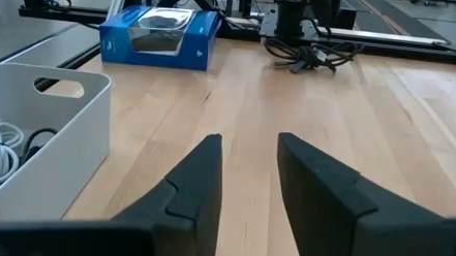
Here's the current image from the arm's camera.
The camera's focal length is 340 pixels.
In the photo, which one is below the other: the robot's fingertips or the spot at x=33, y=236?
the spot at x=33, y=236
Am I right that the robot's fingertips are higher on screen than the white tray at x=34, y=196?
yes
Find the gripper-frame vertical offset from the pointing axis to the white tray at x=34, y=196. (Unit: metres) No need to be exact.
down: 0.09 m
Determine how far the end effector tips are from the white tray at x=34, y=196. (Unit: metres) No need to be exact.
approx 0.19 m
